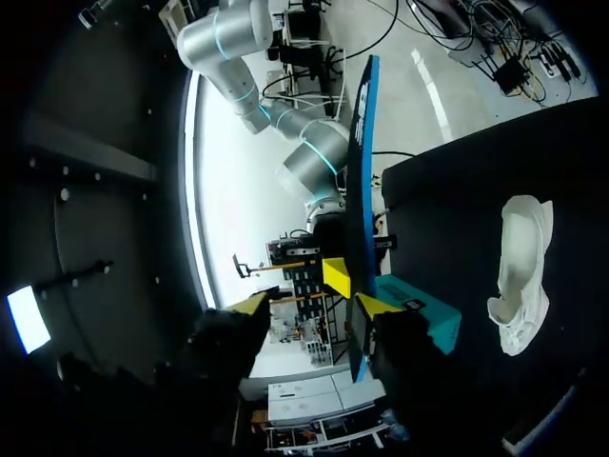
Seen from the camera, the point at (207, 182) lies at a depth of 2.85 m.
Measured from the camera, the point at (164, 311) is 2.33 m away.
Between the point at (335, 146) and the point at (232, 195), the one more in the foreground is the point at (335, 146).
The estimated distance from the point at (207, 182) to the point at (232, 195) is 0.49 m.
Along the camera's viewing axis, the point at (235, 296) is 3.00 m out.
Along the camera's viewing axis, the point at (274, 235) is 3.05 m out.
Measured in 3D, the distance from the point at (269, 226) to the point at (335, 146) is 2.77 m.
